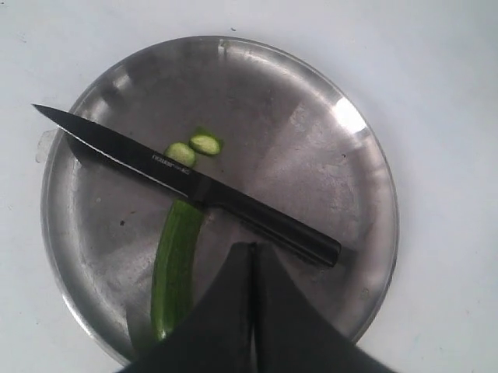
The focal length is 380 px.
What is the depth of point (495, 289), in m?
0.330
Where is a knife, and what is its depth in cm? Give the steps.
Location: (205, 190)
Edges: (33, 105), (337, 257)
Span in the image = sqrt((337 - 33)^2 + (257 - 105)^2) = 340 px
Real span: about 24.1 cm
Depth = focal length * real span / span in the image = 380 * 24.1 / 340 = 26.9 cm
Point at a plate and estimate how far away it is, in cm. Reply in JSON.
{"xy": [301, 151], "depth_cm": 31.5}
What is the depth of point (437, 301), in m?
0.312
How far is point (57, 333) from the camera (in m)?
0.234
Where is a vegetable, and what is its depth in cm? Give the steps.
Location: (172, 276)
Edges: (154, 268), (191, 273)
Span in the image = sqrt((191 - 154)^2 + (273 - 268)^2) = 37 px
Real span: about 2.5 cm
Depth = focal length * real span / span in the image = 380 * 2.5 / 37 = 25.7 cm
